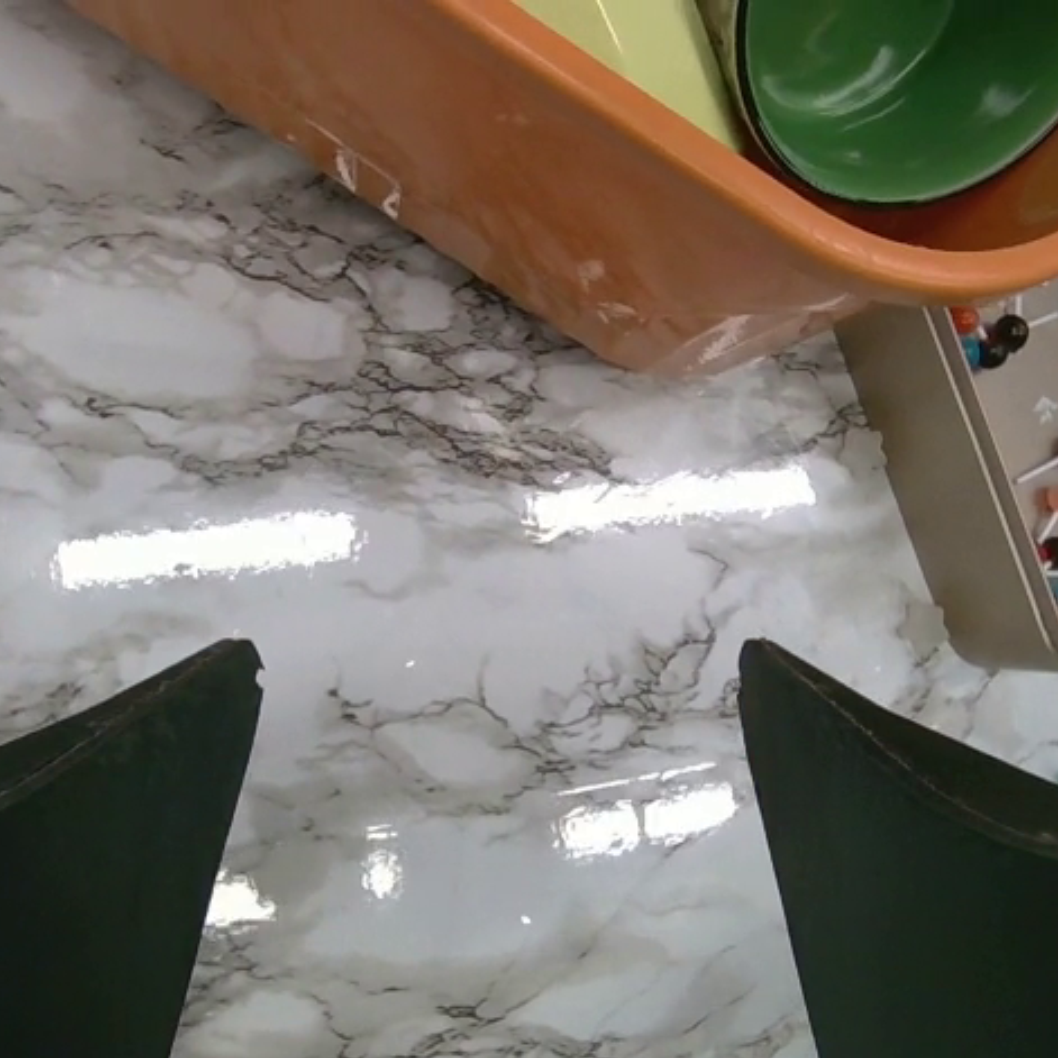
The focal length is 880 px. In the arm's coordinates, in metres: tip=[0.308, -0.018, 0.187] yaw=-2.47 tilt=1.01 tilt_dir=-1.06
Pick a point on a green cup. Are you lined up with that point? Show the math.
Green cup: at (904, 77)
Where the gripper would land, going straight down: (389, 656)
Gap right in the image: about 0.175 m
Gap up in the image: about 0.209 m
Image right, in the arm's axes = (cos(yaw), sin(yaw)) = (cos(-2.47), sin(-2.47)) = (-0.783, -0.622)
Image up, in the arm's axes = (-sin(yaw), cos(yaw)) = (0.622, -0.783)
Move = gap right * image right + gap up * image up = 0.175 * (-0.783, -0.622) + 0.209 * (0.622, -0.783) = (-0.007, -0.272) m
New position = tip + move = (0.308, -0.018) + (-0.007, -0.272) = (0.301, -0.290) m
Distance to move = sqrt((-0.007)^2 + (-0.272)^2) = 0.272 m
Lined up (within 0.02 m)? 0.272 >= 0.02, so no
